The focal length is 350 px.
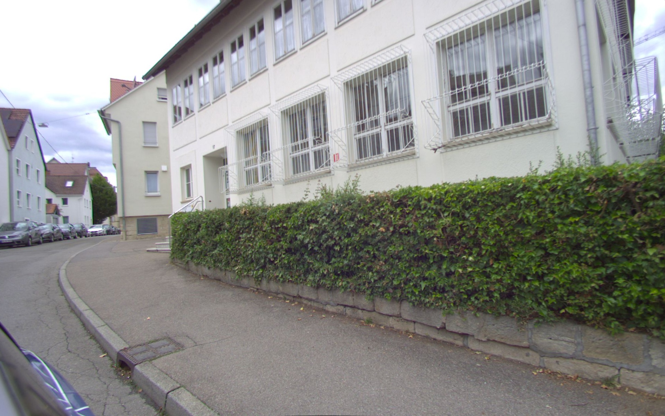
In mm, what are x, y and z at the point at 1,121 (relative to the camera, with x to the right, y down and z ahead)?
(-25711, -6526, 27246)

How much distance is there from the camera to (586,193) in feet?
8.39

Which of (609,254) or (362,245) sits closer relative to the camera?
(609,254)

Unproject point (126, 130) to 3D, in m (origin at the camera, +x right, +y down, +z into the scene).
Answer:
(-11.76, -4.34, 20.21)

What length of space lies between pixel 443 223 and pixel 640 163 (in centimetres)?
155

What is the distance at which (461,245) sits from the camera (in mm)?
3303

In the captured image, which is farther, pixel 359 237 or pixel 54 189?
pixel 54 189

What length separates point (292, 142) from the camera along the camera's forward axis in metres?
10.1

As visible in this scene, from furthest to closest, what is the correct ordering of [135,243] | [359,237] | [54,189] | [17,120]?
[54,189] → [17,120] → [135,243] → [359,237]

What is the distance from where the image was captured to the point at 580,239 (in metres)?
2.61

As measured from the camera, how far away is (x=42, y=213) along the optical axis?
3645cm

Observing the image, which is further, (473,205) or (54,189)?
(54,189)

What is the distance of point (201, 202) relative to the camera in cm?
1185

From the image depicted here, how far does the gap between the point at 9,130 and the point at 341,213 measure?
4010 centimetres

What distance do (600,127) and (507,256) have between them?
3289 millimetres

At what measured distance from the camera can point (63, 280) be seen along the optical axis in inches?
287

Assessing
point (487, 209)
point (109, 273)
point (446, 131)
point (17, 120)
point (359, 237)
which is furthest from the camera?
point (17, 120)

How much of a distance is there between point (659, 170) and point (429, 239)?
175cm

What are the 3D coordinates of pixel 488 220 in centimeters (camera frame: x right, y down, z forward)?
(144, 12, 309)

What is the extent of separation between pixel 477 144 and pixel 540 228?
142 inches

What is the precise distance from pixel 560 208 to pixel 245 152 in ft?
29.6

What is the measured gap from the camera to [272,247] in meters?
5.17

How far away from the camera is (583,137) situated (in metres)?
5.02
